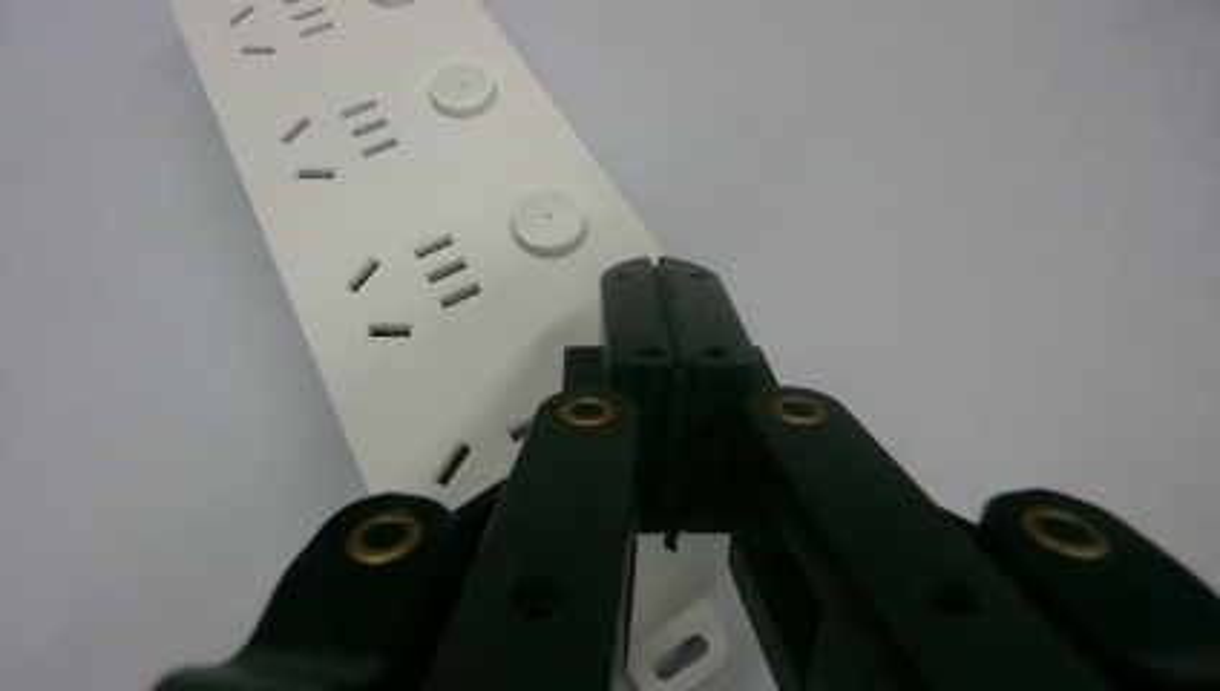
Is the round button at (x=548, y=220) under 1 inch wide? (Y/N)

Y

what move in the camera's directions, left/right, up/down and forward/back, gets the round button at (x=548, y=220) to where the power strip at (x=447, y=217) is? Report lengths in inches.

left 0.8, up 0.0, forward 0.1

